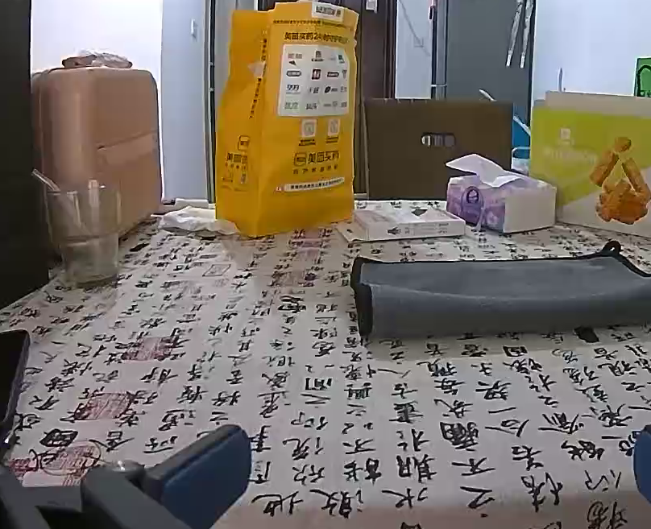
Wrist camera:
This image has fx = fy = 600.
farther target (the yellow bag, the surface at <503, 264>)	the yellow bag
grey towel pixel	<520, 295>
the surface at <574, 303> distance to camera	0.46m
